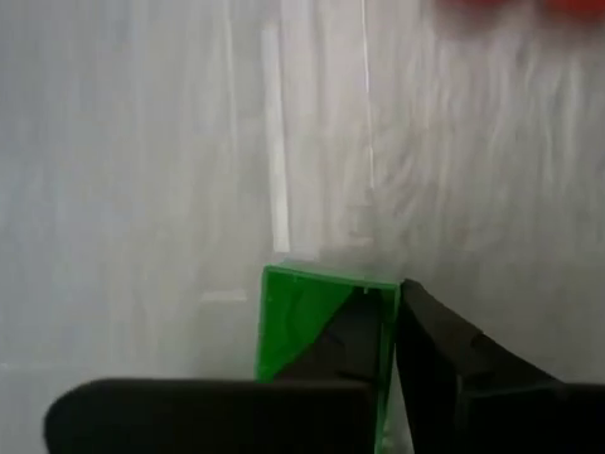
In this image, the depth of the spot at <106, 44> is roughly 15 centimetres.
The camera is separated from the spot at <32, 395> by 16 centimetres.
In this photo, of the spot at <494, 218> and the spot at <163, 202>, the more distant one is the spot at <163, 202>.
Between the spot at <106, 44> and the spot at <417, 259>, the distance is 13 centimetres.
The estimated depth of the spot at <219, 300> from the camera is 14 centimetres.
